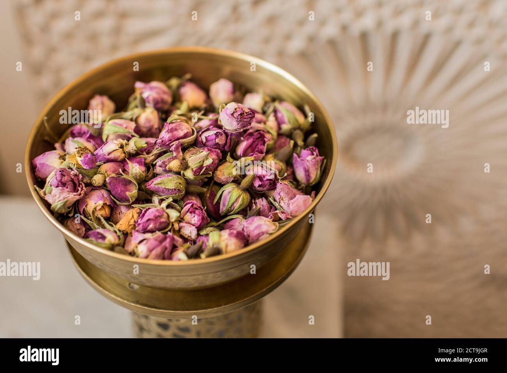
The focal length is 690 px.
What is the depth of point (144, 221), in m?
0.304
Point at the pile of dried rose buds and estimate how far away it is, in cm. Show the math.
Pixel: (182, 171)
Endpoints: (36, 187), (320, 157)
Size in pixels = √((320 − 36)² + (187 − 157)²) = 286 px
Physical size ≈ 13.2 cm
Depth = focal length × physical size ÷ size in pixels = 690 × 13.2 ÷ 286 = 31.8 cm
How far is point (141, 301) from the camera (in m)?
0.328
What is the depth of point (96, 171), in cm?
31.9
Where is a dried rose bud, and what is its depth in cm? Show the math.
Pixel: (62, 189)
Endpoints: (52, 210), (73, 170)
Size in pixels = √((73 − 52)² + (210 − 170)²) = 45 px
Physical size ≈ 2.0 cm
Depth = focal length × physical size ÷ size in pixels = 690 × 2.0 ÷ 45 = 30.7 cm
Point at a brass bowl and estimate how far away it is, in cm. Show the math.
Pixel: (202, 74)
Endpoints: (27, 153), (336, 155)
Size in pixels = √((336 − 27)² + (155 − 153)²) = 309 px
Physical size ≈ 15.8 cm
Depth = focal length × physical size ÷ size in pixels = 690 × 15.8 ÷ 309 = 35.3 cm
